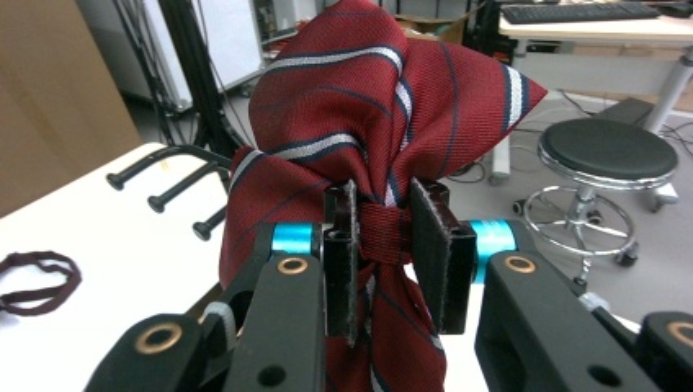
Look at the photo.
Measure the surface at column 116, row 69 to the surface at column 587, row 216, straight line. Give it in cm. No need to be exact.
249 cm
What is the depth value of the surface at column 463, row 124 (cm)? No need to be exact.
10 cm
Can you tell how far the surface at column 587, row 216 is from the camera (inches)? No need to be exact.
49 in
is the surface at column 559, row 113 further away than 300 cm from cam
no
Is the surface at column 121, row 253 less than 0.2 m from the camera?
no
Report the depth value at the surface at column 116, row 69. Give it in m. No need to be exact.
2.07 m
